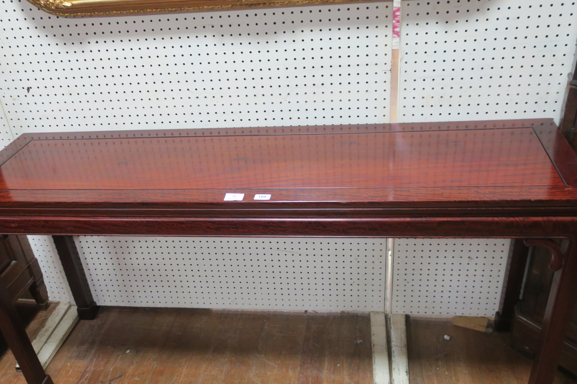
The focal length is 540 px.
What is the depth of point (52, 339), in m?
2.410
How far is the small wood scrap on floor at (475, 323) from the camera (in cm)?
227.9
